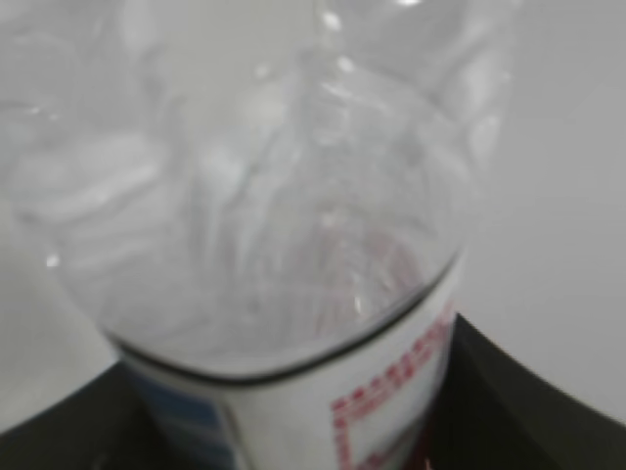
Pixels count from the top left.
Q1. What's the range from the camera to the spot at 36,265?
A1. I'd estimate 0.219 meters.

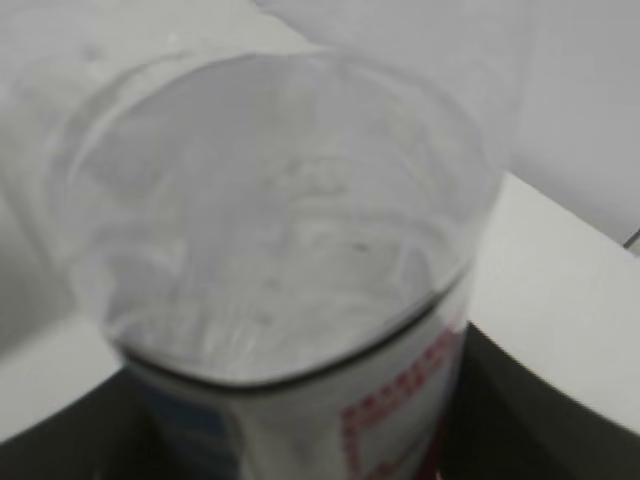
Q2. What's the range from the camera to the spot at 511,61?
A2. I'd estimate 0.333 meters.

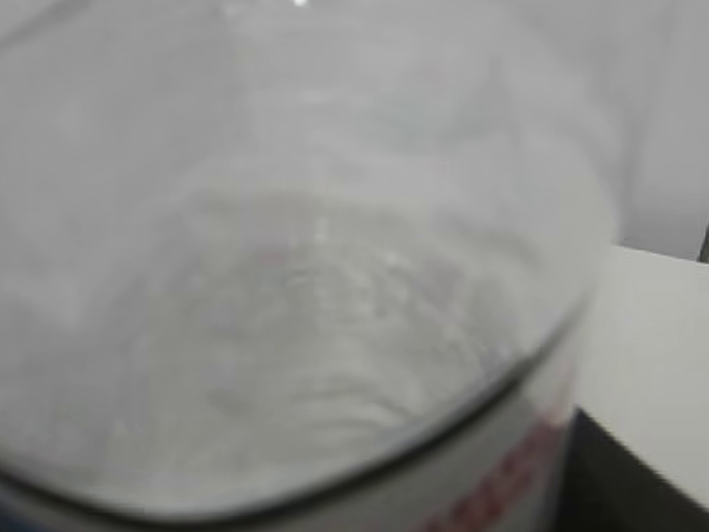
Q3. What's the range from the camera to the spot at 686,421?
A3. I'd estimate 0.279 meters.

